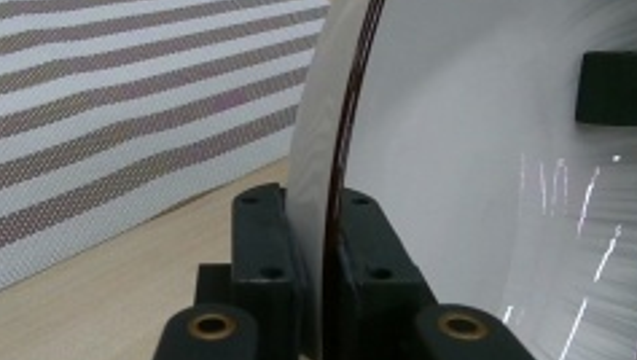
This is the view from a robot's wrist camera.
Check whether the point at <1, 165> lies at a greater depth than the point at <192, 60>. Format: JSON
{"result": false}

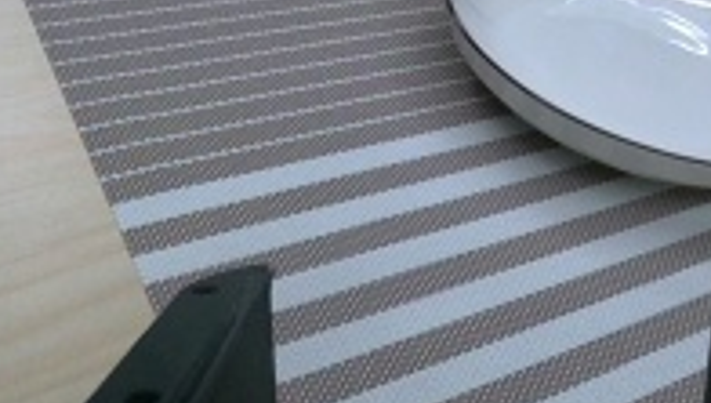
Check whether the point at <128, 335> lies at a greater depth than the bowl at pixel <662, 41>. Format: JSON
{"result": false}

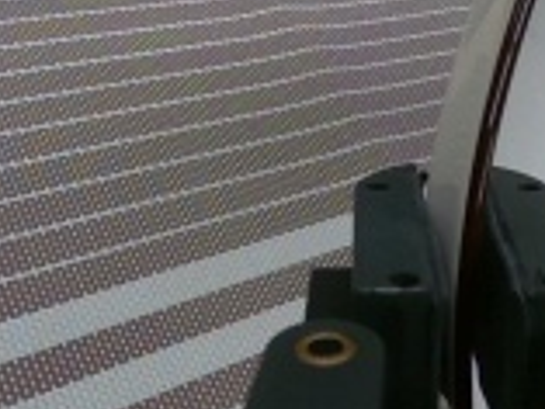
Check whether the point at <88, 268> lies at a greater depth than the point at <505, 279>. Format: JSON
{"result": true}

